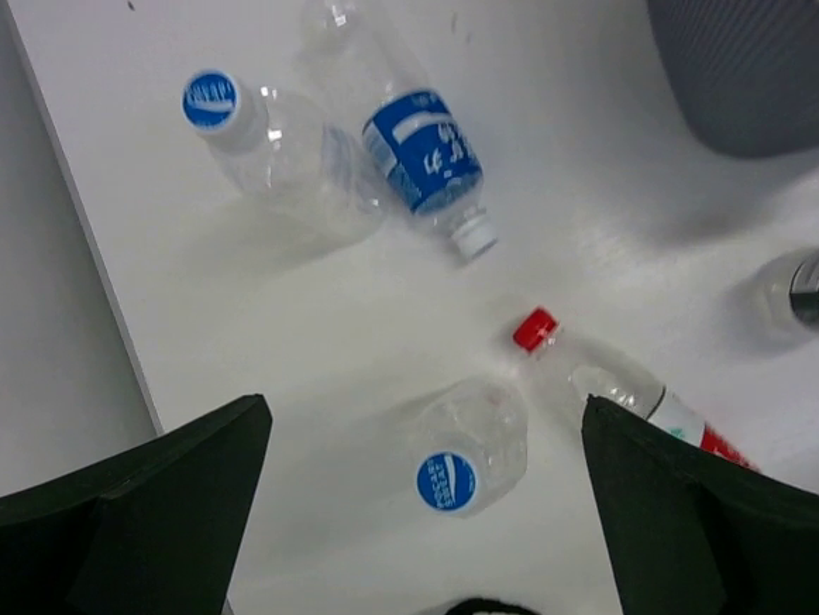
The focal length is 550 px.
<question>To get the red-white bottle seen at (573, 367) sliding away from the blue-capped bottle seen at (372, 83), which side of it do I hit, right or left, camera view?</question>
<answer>Left.</answer>
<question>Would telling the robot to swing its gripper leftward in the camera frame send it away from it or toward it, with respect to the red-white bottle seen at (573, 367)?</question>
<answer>Away from it.</answer>
